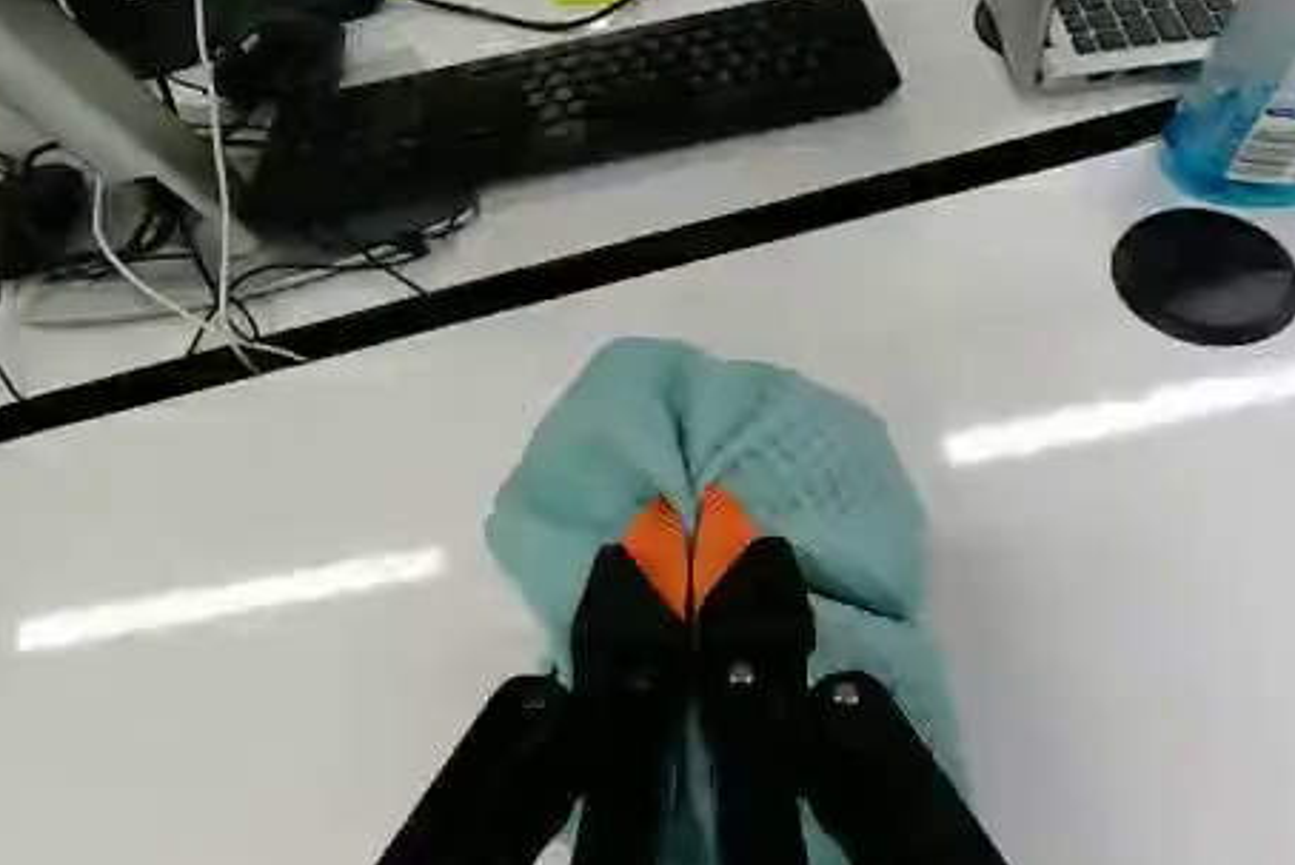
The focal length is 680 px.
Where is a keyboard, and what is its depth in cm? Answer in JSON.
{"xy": [383, 147], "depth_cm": 46.5}
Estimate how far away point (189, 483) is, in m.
0.413
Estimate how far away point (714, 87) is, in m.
0.445
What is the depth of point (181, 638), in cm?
36.7
